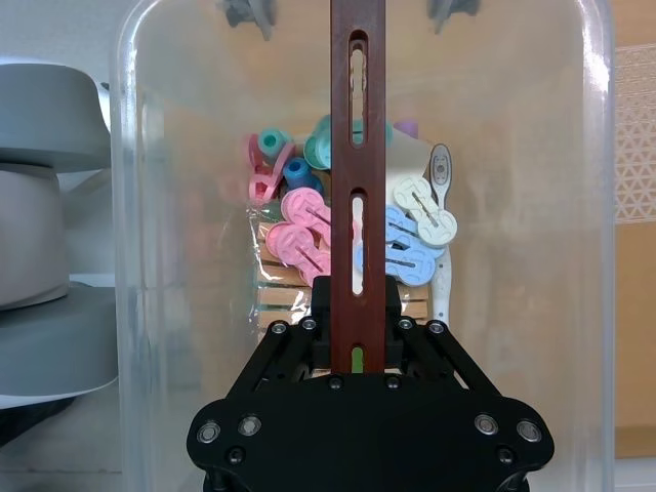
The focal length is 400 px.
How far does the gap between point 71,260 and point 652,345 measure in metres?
0.621

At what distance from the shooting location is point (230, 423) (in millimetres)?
110

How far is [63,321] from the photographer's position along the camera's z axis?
31.8 cm

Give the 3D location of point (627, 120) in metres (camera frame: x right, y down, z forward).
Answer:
(0.254, -0.106, 0.336)

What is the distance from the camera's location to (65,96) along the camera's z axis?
0.325m

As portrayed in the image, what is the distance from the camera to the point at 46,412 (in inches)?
34.99

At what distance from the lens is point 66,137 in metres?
0.315

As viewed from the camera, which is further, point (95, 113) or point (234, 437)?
point (95, 113)

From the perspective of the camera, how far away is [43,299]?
1.128ft

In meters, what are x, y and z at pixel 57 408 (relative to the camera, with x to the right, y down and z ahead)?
(-0.614, 0.370, 0.911)

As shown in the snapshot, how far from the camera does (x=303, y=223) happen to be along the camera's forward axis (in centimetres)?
29.5

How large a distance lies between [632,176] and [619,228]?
0.146 feet

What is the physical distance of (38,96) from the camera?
1.001 ft

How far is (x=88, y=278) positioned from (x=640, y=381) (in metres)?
0.599

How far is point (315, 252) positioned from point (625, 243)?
0.273m

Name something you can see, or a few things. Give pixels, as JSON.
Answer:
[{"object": "handle", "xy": [358, 123]}]
